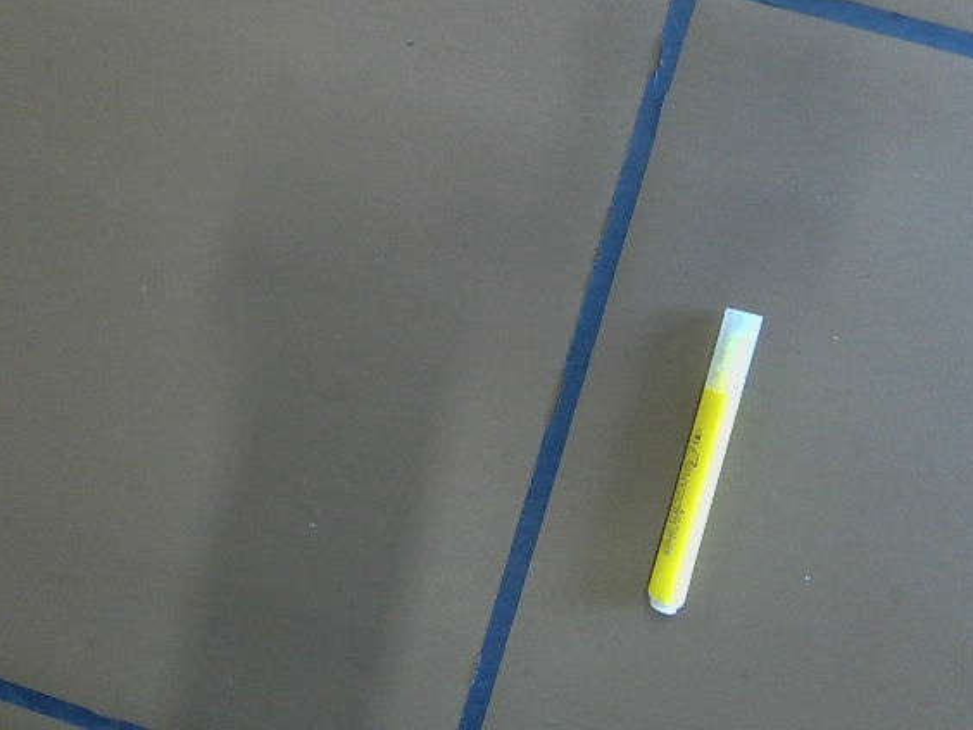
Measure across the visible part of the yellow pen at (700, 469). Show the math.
True size ~ 13.1 cm
Endpoints: (661, 612), (744, 312)
Apparent size = sqrt((744 - 661)**2 + (612 - 312)**2) = 311 px
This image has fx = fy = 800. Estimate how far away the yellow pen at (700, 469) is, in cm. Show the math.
Distance = focal length * true size / apparent size = 800 * 13.1 / 311 = 33.7 cm
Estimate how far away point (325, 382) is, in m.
0.36
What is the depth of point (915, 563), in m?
0.34
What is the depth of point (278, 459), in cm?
35.9
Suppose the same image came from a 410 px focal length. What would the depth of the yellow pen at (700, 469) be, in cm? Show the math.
Distance = focal length * true size / apparent size = 410 * 13.1 / 311 = 17.3 cm
